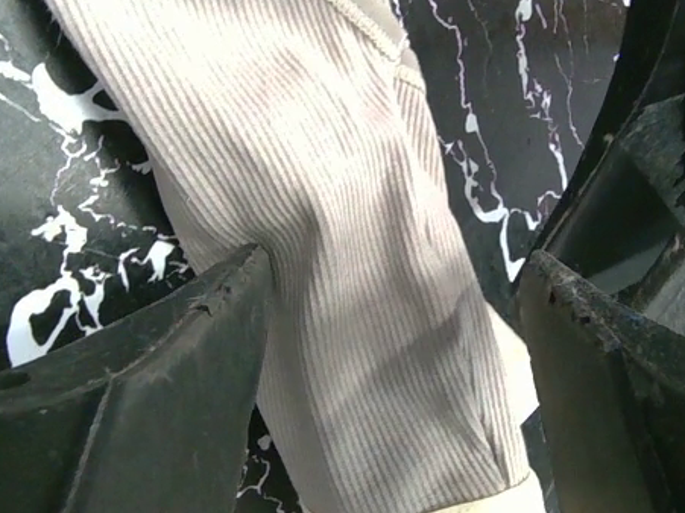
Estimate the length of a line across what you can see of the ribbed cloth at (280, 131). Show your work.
True size ≈ 7.0 cm
Opposite edges: (161, 191), (415, 66)
Apparent size = √((415 − 161)² + (191 − 66)²) = 283 px
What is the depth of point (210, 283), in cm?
11.7
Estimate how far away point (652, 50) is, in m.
0.180
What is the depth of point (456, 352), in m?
0.154
